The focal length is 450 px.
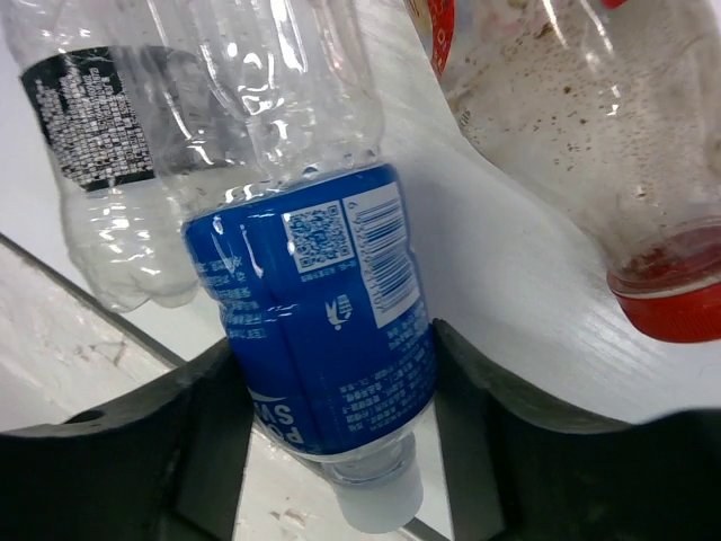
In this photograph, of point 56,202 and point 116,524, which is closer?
point 116,524

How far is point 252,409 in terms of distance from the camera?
12.5cm

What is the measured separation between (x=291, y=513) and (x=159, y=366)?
0.344 feet

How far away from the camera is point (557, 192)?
0.118 meters

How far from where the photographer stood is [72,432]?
0.061m

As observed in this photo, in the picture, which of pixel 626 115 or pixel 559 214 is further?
pixel 559 214

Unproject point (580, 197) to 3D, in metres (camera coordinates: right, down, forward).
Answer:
(0.057, -0.020, 0.115)

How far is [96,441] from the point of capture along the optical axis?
0.184 ft

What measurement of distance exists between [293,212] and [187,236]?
0.101ft

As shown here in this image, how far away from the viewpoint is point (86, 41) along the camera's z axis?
13.1 centimetres

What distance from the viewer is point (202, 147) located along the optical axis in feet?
0.467

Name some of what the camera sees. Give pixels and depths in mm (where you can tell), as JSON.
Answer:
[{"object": "blue-label bottle", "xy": [316, 328], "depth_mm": 103}, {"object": "grimy red-capped bottle", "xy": [587, 147], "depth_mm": 106}, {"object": "clear black-capped bottle", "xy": [112, 147]}]

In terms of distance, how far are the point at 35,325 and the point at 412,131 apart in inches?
9.63

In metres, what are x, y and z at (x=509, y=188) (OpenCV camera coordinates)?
(0.051, -0.030, 0.154)

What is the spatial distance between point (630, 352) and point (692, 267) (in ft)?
0.187

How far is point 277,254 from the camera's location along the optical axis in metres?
0.097

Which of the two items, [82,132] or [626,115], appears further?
[82,132]

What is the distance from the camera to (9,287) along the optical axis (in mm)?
255
